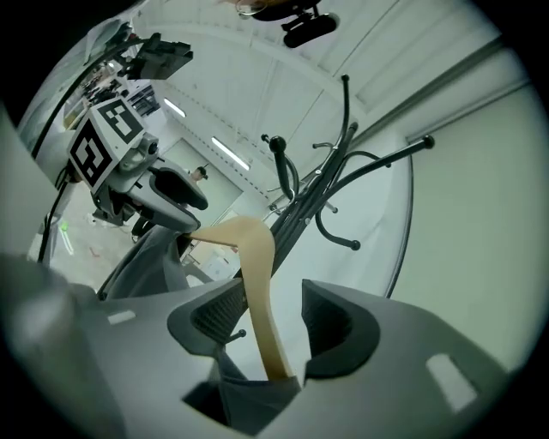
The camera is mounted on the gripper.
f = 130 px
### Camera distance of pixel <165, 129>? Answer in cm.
It's 375.5 cm away.

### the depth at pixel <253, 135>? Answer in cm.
That's 240.3 cm.

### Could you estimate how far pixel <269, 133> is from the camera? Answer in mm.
Around 2099 mm.

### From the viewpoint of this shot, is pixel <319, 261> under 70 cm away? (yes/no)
yes

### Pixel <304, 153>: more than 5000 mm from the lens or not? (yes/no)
no

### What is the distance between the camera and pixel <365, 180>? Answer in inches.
It's about 25.6 in away.

